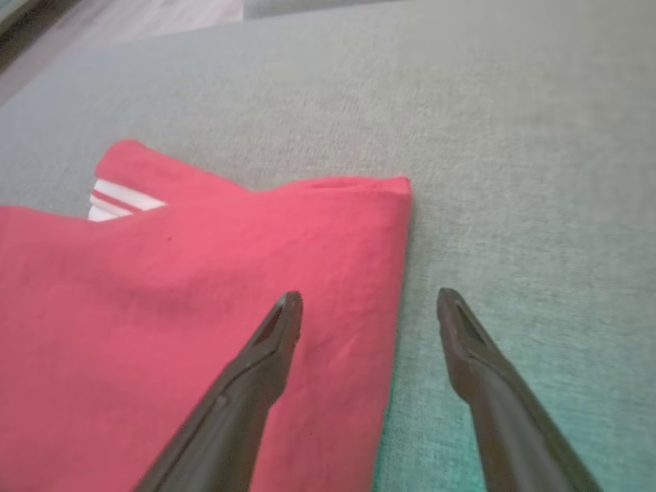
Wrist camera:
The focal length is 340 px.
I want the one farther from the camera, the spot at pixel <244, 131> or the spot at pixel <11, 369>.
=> The spot at pixel <244, 131>, by depth.
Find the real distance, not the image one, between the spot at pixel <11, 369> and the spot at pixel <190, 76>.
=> ~263 mm
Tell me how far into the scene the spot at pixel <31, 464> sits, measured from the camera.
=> It's about 131 mm away.
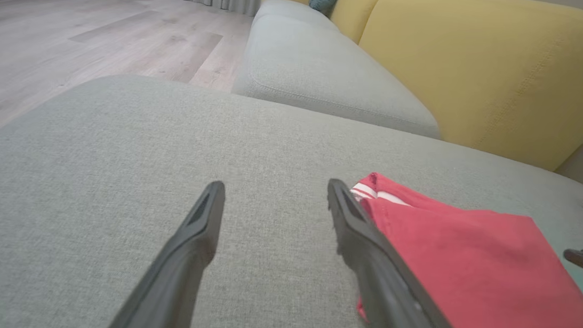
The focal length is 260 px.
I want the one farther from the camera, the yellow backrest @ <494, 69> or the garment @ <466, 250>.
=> The yellow backrest, by depth.
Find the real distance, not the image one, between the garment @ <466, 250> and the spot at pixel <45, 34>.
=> ~2010 mm
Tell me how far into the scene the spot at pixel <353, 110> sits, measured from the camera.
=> It's about 644 mm away.
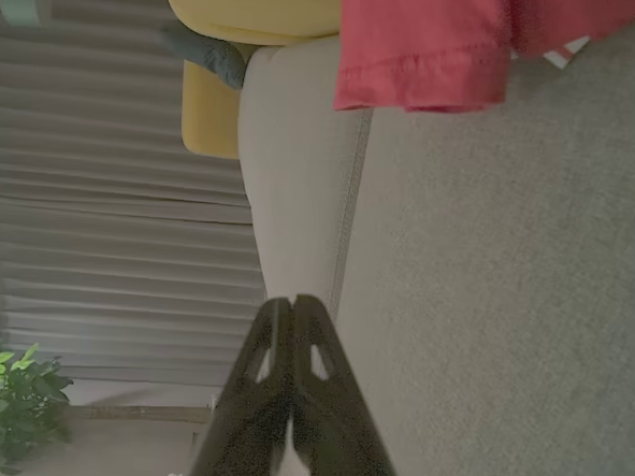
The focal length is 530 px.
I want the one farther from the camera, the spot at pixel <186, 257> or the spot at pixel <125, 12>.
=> The spot at pixel <186, 257>, by depth.
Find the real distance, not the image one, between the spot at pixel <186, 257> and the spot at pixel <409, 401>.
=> ~3982 mm
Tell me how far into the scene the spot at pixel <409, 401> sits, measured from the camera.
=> It's about 267 mm away.
